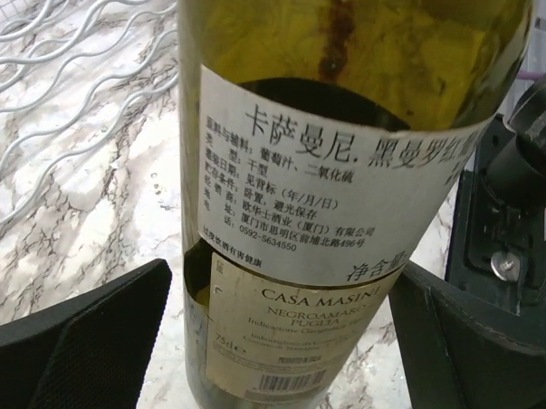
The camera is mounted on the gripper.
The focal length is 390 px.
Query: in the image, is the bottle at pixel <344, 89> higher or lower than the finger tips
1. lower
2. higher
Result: 2.
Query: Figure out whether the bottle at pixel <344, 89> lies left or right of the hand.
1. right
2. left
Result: 1.
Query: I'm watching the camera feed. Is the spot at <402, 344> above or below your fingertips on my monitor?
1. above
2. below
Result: 2.
